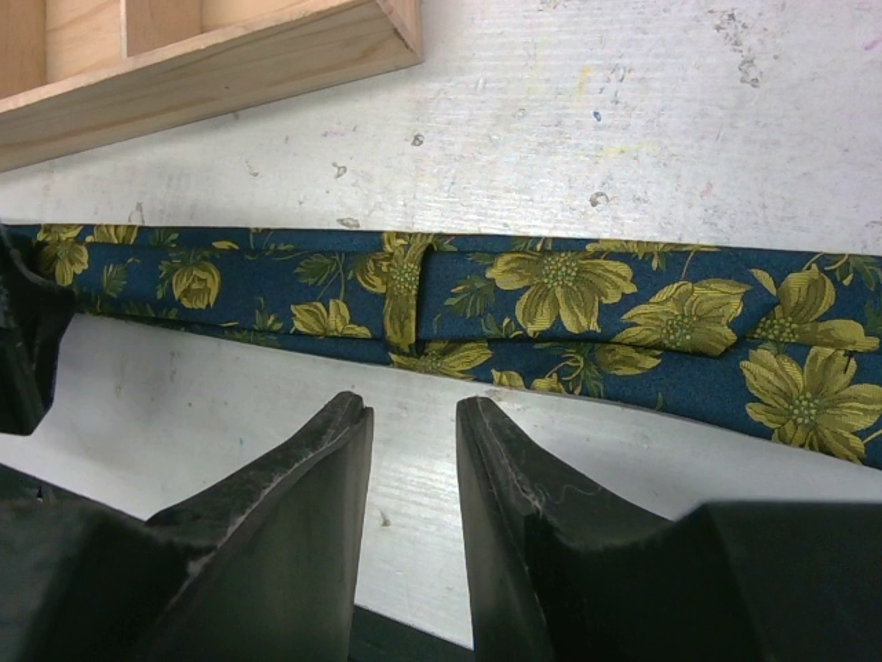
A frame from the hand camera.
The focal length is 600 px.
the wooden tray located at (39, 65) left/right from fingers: left: 0.206m
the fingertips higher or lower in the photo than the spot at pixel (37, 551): higher
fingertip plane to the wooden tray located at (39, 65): 0.237m
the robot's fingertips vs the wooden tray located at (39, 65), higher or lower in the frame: lower
